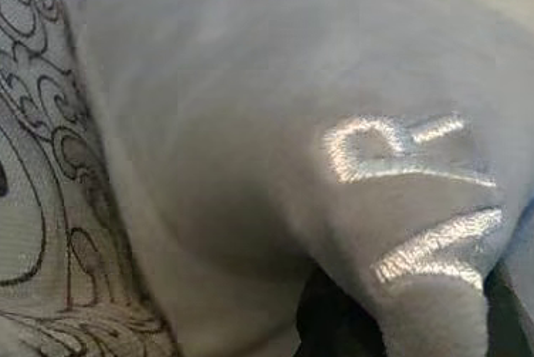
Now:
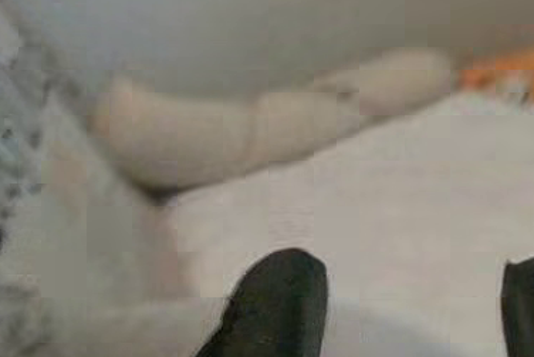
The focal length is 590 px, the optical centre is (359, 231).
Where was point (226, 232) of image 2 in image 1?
hidden
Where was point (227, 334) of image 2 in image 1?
on the gripper
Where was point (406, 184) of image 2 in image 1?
out of view
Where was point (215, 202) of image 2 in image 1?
out of view
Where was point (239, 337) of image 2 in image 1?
on the gripper
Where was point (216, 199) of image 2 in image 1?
out of view
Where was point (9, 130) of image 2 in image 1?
out of view
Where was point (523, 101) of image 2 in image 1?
out of view
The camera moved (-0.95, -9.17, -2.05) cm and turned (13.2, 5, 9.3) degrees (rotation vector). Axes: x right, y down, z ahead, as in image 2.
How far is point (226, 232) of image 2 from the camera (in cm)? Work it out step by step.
In image 1: hidden, so can't triangulate
Depth by eye: about 82.0 cm
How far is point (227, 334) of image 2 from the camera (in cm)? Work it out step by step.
In image 1: it moves with the camera, so can't triangulate
Depth by eye: about 7.4 cm
